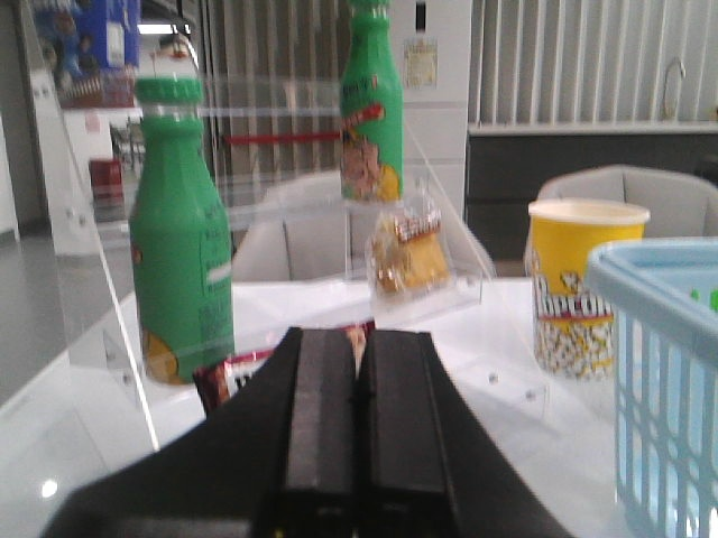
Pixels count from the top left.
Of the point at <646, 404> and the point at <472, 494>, the point at <472, 494> is higher.
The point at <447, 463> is 0.238 meters above the table.
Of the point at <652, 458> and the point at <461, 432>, the point at <652, 458> is lower.
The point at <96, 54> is 0.332 meters above the table.
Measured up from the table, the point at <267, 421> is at 0.241 meters.
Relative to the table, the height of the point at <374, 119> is 0.280 meters.
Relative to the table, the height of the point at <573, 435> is 0.000 meters.
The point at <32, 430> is 0.000 meters above the table.
